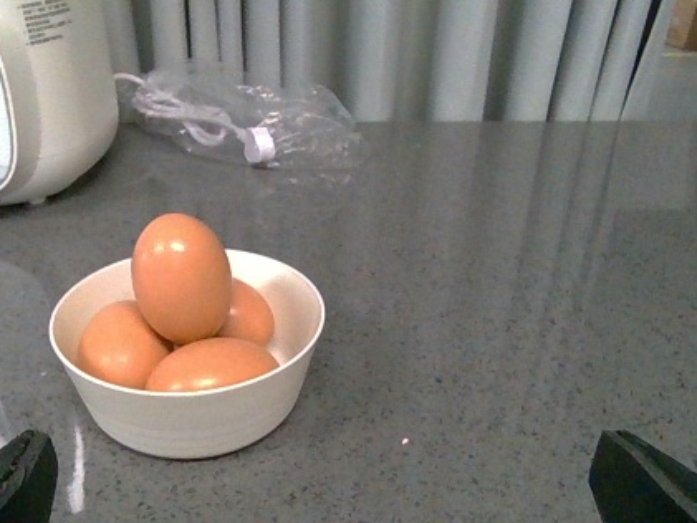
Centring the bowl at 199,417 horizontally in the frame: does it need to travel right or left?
right
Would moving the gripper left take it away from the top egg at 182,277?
Nope
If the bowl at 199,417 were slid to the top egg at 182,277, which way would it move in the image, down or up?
up
